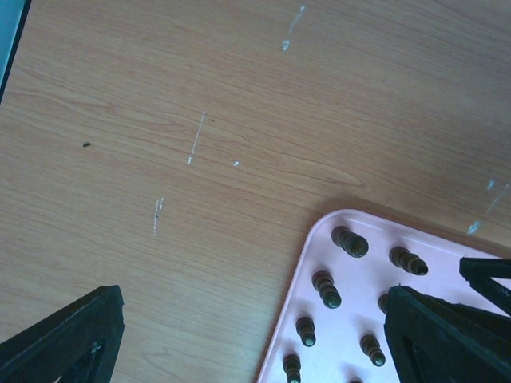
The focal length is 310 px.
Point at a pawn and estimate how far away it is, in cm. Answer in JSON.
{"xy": [354, 243], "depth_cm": 21.6}
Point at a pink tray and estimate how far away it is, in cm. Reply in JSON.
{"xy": [336, 359], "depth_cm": 26.6}
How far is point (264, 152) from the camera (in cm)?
26.6
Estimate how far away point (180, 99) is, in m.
0.27
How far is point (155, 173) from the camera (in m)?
0.27
